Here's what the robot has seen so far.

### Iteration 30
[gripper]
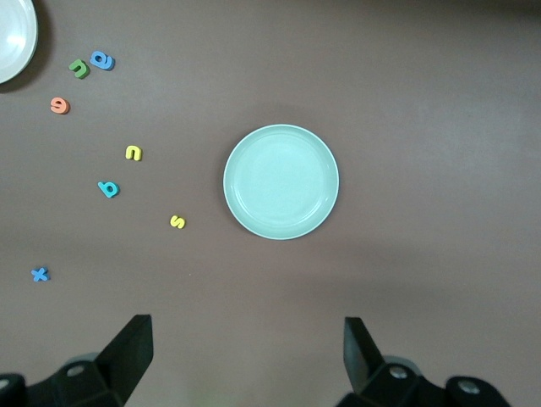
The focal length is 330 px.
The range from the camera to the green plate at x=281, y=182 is 22.9 in.

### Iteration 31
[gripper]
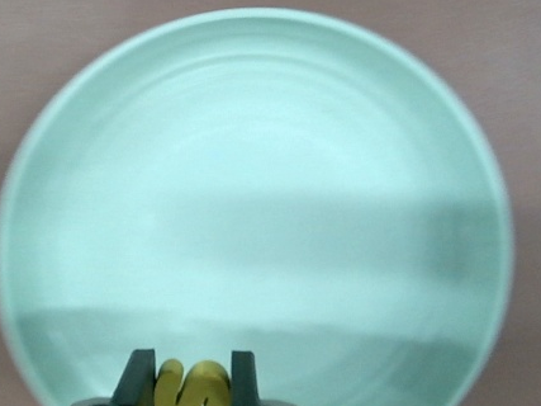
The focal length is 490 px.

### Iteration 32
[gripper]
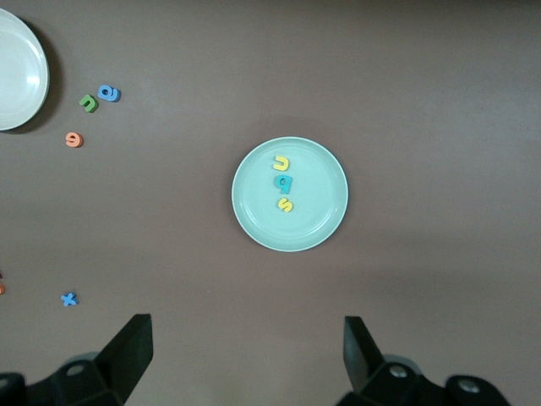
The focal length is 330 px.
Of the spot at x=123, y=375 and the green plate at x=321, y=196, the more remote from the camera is the green plate at x=321, y=196.
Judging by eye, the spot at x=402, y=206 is 22.8 in from the camera.
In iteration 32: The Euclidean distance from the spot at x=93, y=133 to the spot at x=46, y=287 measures 12.4 in.
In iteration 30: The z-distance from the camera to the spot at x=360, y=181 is 23.3 in.
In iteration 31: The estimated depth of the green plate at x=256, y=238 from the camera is 8.1 in.
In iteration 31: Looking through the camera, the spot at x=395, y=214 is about 8.2 in away.
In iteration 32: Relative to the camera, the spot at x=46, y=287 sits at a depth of 24.9 in.
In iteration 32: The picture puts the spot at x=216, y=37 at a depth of 21.5 in.
